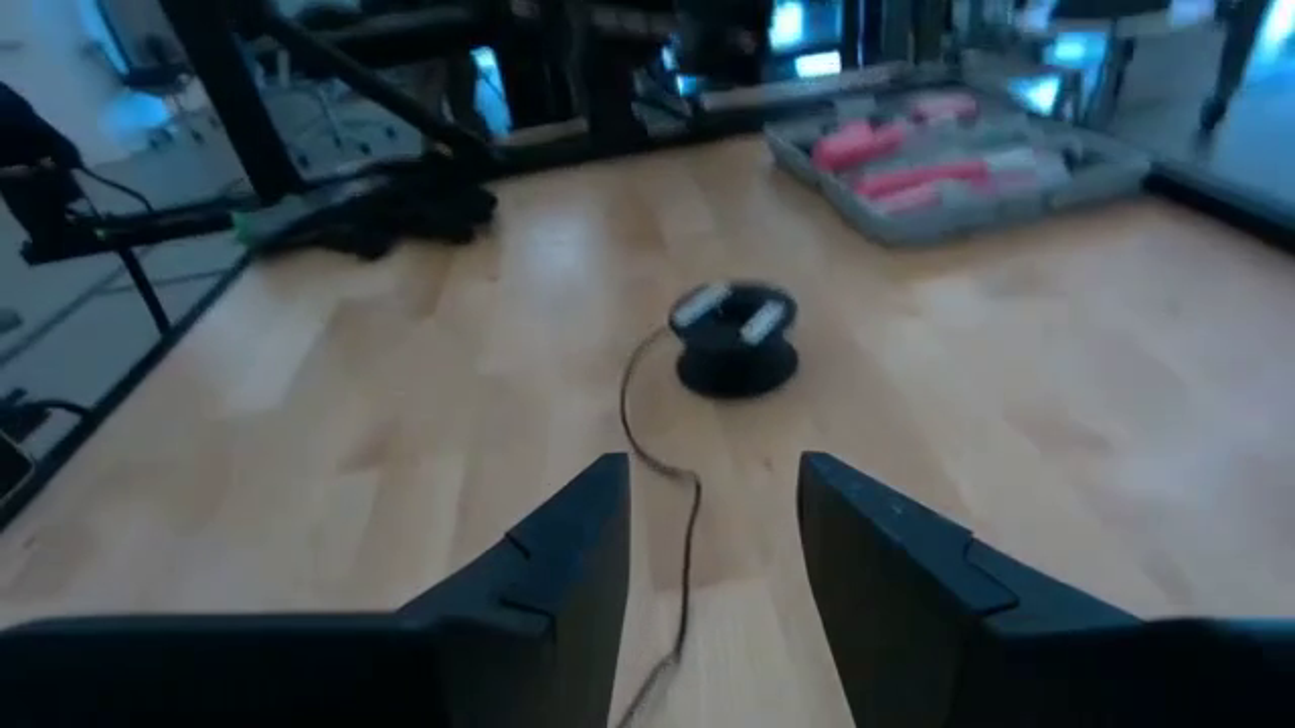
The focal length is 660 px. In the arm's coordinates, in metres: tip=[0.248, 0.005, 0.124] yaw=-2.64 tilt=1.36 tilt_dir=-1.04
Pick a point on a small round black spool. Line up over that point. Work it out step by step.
Small round black spool: at (731, 371)
Going straight down, the gripper lands: below the image
Offset right in the image ≈ 0.016 m
Offset up in the image ≈ 0.216 m
Image right, in the arm's axes = (cos(yaw), sin(yaw)) = (cos(-2.64), sin(-2.64)) = (-0.877, -0.481)
Image up, in the arm's axes = (-sin(yaw), cos(yaw)) = (0.481, -0.877)
Move = offset right × image right + offset up × image up = 0.016 × (-0.877, -0.481) + 0.216 × (0.481, -0.877) = (0.090, -0.197) m
New position = tip + move = (0.248, 0.005) + (0.090, -0.197) = (0.338, -0.192) m
Length of the move = √(0.090² + (-0.197)²) = 0.217 m
Lined up already (within 0.02 m)? 0.217 ≥ 0.02, so no
